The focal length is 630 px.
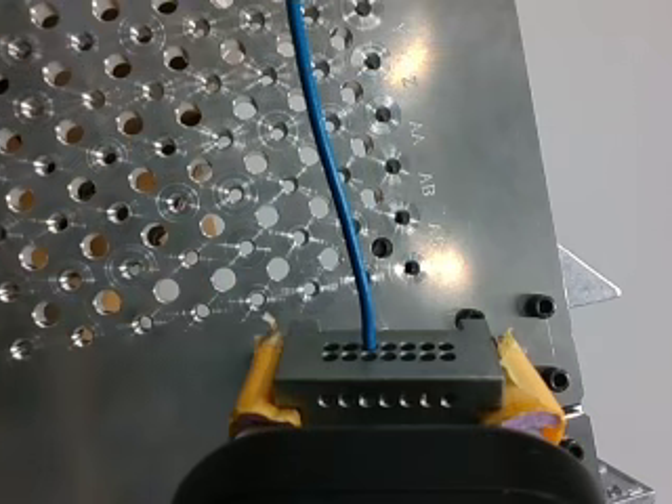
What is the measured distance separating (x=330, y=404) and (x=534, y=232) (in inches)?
6.30

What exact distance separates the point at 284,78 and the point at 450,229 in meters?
0.084

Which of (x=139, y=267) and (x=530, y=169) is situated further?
(x=530, y=169)

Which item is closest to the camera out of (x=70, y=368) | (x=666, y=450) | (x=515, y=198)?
(x=70, y=368)

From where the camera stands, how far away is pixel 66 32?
227mm

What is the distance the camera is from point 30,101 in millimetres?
225

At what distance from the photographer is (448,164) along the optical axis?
24.5cm

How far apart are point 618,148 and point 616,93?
2.4 cm

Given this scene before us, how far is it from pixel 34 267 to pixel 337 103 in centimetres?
12.1

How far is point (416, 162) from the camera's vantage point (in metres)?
0.244

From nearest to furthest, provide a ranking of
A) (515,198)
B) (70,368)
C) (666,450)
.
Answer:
(70,368)
(515,198)
(666,450)

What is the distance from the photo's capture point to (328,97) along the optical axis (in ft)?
0.783

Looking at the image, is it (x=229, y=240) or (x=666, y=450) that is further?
(x=666, y=450)

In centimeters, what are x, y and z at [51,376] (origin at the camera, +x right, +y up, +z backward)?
(-9.8, -4.3, -22.4)

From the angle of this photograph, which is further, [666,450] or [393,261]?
[666,450]

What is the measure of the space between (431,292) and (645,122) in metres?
0.132

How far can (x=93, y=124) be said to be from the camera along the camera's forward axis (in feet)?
0.747

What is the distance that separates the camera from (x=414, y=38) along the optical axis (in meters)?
0.244

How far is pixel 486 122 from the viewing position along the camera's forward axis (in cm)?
24.8

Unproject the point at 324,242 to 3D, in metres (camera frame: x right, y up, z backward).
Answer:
(-0.004, 0.004, -0.238)

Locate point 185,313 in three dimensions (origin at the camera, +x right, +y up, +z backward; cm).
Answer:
(-5.4, -2.2, -23.1)

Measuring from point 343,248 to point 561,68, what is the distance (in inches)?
5.07

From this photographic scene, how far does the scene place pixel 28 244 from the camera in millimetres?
224
